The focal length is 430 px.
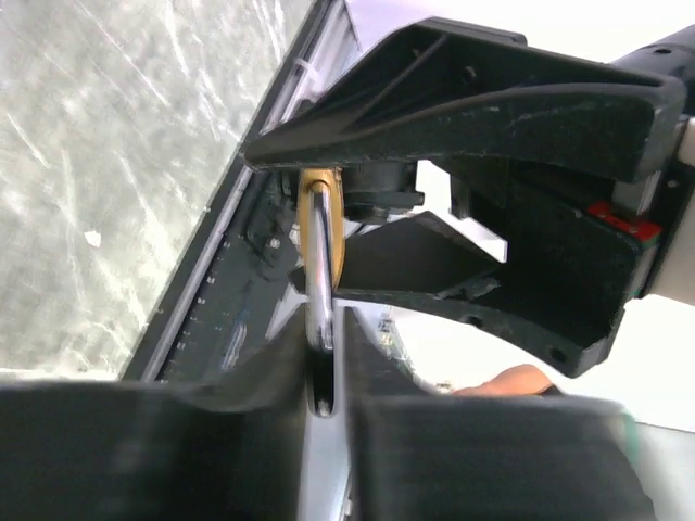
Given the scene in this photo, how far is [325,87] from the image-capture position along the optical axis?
0.554 m

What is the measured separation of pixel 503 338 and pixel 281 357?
0.103 metres

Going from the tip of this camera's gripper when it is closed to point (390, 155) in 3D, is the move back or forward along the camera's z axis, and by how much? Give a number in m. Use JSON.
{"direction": "back", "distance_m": 0.021}

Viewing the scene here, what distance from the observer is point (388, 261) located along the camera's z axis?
0.182 meters

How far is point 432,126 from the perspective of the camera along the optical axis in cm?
11.9

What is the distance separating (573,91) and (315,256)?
78 millimetres

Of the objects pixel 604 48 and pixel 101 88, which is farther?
pixel 604 48

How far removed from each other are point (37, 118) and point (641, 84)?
0.280m

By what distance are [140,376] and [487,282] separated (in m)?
0.270

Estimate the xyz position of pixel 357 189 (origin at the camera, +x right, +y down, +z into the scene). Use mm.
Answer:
(9, -55, 317)

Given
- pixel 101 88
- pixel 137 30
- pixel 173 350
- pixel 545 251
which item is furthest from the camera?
pixel 173 350

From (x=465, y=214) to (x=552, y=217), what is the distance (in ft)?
0.177

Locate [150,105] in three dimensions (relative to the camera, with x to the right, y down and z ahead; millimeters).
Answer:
(-141, -114, 304)

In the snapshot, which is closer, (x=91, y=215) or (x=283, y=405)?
(x=283, y=405)

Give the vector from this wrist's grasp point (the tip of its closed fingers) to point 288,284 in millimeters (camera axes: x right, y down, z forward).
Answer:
(-62, 8, 354)

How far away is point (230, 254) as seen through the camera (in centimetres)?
39.9

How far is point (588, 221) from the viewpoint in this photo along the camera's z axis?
0.130 metres

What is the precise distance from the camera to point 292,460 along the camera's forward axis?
9.6 cm

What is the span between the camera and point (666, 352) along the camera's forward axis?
81.0cm

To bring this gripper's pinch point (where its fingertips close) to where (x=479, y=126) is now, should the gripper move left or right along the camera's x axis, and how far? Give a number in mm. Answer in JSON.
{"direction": "right", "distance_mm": 42}

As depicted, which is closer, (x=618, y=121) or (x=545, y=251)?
(x=618, y=121)

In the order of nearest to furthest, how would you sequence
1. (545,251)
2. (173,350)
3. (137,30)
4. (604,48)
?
1. (545,251)
2. (137,30)
3. (173,350)
4. (604,48)

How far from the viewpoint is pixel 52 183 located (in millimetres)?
245

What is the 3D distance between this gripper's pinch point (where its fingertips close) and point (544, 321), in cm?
7.6

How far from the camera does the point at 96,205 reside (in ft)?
0.889

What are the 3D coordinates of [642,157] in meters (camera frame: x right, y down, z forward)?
(0.066, -0.024, 0.094)
